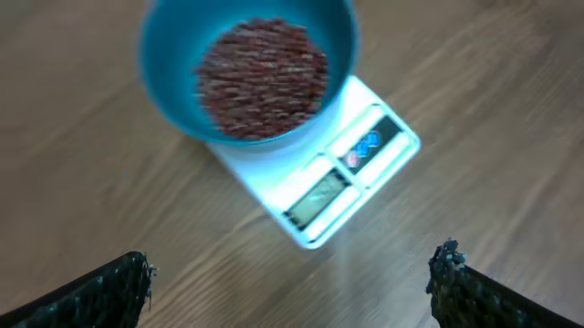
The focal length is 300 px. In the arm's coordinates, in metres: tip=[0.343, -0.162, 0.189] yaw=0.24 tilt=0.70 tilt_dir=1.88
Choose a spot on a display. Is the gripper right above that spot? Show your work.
Display: pixel (321, 195)
Going straight down, the gripper lands at: (303, 248)
Offset right in the image ≈ 0.017 m
Offset up in the image ≈ 0.048 m
Image right, in the arm's axes = (cos(yaw), sin(yaw)) = (cos(0.24), sin(0.24)) = (0.971, 0.238)
Image up, in the arm's axes = (-sin(yaw), cos(yaw)) = (-0.238, 0.971)
Move = offset right × image right + offset up × image up = 0.017 × (0.971, 0.238) + 0.048 × (-0.238, 0.971) = (0.005, 0.051) m
New position = tip + move = (0.343, -0.162) + (0.005, 0.051) = (0.348, -0.111) m
Distance to move = √(0.005² + 0.051²) = 0.051 m
Lined up (within 0.02 m)? 0.051 ≥ 0.02, so no
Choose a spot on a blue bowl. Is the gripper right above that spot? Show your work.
Blue bowl: pixel (185, 24)
Going straight down, the gripper lands at: (303, 248)
Offset right in the image ≈ -0.105 m
Offset up in the image ≈ 0.194 m
Image right, in the arm's axes = (cos(yaw), sin(yaw)) = (cos(0.24), sin(0.24)) = (0.971, 0.238)
Image up, in the arm's axes = (-sin(yaw), cos(yaw)) = (-0.238, 0.971)
Move = offset right × image right + offset up × image up = -0.105 × (0.971, 0.238) + 0.194 × (-0.238, 0.971) = (-0.148, 0.163) m
New position = tip + move = (0.343, -0.162) + (-0.148, 0.163) = (0.195, 0.001) m
Distance to move = √((-0.148)² + 0.163²) = 0.220 m
Lined up (within 0.02 m)? 0.220 ≥ 0.02, so no
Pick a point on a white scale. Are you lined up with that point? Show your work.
White scale: pixel (313, 177)
Going straight down, the gripper lands at: (303, 248)
Offset right in the image ≈ 0.010 m
Offset up in the image ≈ 0.065 m
Image right, in the arm's axes = (cos(yaw), sin(yaw)) = (cos(0.24), sin(0.24)) = (0.971, 0.238)
Image up, in the arm's axes = (-sin(yaw), cos(yaw)) = (-0.238, 0.971)
Move = offset right × image right + offset up × image up = 0.010 × (0.971, 0.238) + 0.065 × (-0.238, 0.971) = (-0.006, 0.065) m
New position = tip + move = (0.343, -0.162) + (-0.006, 0.065) = (0.337, -0.097) m
Distance to move = √((-0.006)² + 0.065²) = 0.065 m
Lined up (within 0.02 m)? 0.065 ≥ 0.02, so no
